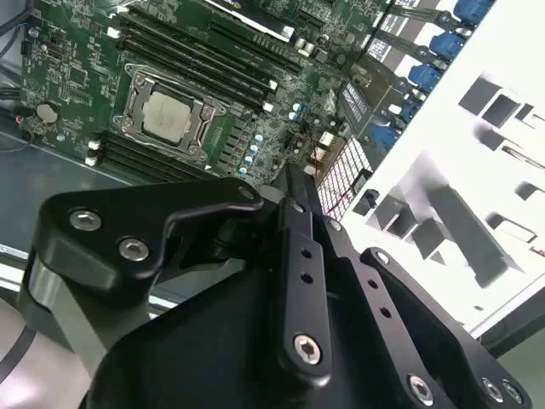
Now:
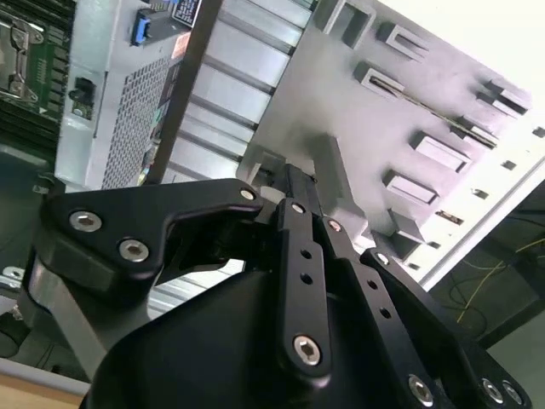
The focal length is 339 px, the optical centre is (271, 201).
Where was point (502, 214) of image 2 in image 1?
out of view
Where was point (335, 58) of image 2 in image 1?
[468, 127]
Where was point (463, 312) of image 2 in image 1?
hidden
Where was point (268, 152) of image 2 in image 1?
[395, 200]
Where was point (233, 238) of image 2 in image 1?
on the gripper
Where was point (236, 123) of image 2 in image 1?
hidden
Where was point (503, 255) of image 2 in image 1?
hidden
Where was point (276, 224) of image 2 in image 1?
on the gripper
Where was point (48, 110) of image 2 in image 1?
[213, 167]
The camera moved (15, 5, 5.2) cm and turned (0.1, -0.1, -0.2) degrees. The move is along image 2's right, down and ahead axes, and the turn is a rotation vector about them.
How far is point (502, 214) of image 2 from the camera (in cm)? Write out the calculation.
Same point in image 1: out of view, so can't triangulate
Depth by eye ≈ 38.0 cm
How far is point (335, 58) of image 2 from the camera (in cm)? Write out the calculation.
Same point in image 1: (468, 127)
Lens distortion: small
With the camera's turn undone = (468, 127) rotated by (-0.1, 0.1, 0.2) degrees = (469, 128)
Disparity in x = 469 - 335 = 134 px
Pixels from centre = 469 - 271 = 198 px
Depth = (focal length · move right - pixels from centre · move ahead) / disparity = (339 · 15 - 198 · 5.2) / 134 = (5085 - 1029.6) / 134 = 4055.4 / 134 = 30.3 cm
